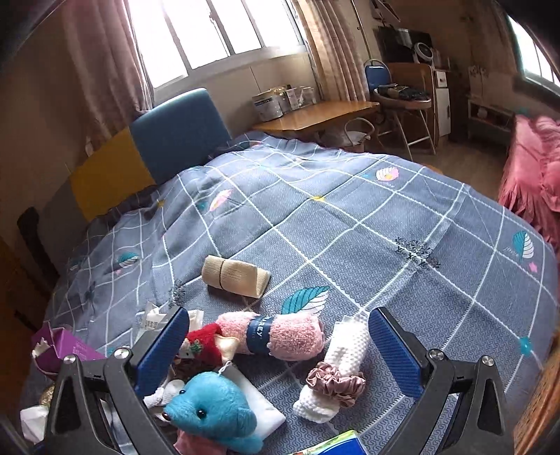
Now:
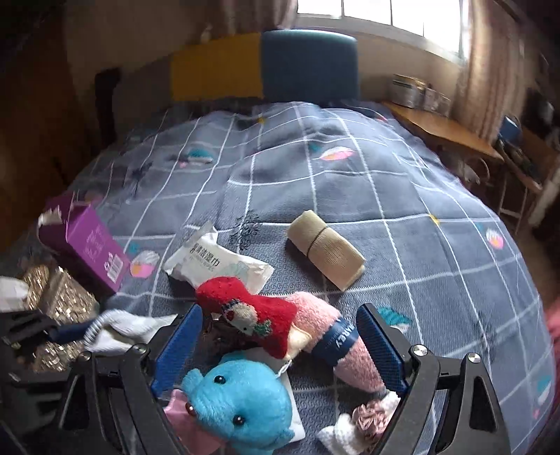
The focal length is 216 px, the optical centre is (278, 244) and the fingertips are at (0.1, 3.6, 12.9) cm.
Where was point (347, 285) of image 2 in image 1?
[261, 292]
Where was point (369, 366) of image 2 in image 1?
[290, 337]
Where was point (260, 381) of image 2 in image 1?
[205, 380]
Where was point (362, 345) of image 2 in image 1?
[277, 326]
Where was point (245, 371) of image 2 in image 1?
[195, 379]
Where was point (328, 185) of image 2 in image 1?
[221, 228]
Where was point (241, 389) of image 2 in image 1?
[193, 389]
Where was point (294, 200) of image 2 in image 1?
[200, 255]
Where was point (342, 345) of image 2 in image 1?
[262, 333]
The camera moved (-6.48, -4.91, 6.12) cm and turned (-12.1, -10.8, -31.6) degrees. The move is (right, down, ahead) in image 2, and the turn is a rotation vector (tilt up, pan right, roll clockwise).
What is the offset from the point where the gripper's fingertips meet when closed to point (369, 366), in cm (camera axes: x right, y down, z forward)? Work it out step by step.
In image 1: (290, 337)
Lens distortion: too large to triangulate
Depth by eye ≈ 14.8 cm
Right of the camera ≈ 7.6 cm
Down from the camera ≈ 10.2 cm
From the fingertips = (right, down, depth) − fingertips = (7.6, 10.2, 14.8) − (0.1, 3.6, 12.9) = (7.5, 6.6, 1.9) cm
Between the fingers? no
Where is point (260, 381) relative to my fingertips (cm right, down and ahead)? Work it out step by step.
In image 1: (205, 380)
Lens distortion: noticeable, but triangulation still works here
Corrected for the turn = (205, 380) rotated by (12.1, 10.8, 31.6) degrees = (210, 280)
Shift in y = 280 − 381 = -101 px
Pixels from centre = 280 − 244 = 36 px
Depth = (focal length × move down − pixels from centre × move ahead) ÷ shift = (216 × (-4.91) − 36 × 6.12) ÷ (-101) = (-1060.56 − 220.32) ÷ (-101) = -1280.88 ÷ (-101) = 12.7 cm
Right of the camera ≈ -1.2 cm
Down from the camera ≈ 9.5 cm
From the fingertips = (right, down, depth) − fingertips = (-1.2, 9.5, 12.7) − (0.1, 3.6, 12.9) = (-1.3, 5.9, -0.2) cm
Between the fingers? no
